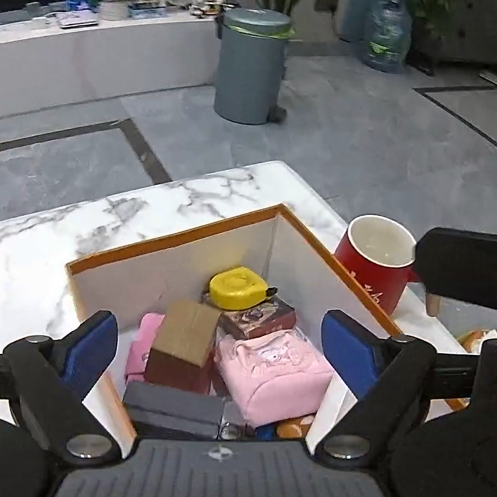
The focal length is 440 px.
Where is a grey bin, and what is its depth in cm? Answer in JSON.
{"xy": [254, 68], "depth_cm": 135.3}
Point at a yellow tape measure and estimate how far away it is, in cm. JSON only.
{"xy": [239, 288], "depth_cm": 37.3}
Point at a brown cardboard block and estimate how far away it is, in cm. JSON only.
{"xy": [186, 332], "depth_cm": 31.4}
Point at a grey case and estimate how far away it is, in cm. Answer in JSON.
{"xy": [172, 409], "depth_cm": 27.4}
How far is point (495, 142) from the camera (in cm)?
169.9
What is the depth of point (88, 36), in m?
1.374
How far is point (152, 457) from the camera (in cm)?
6.0
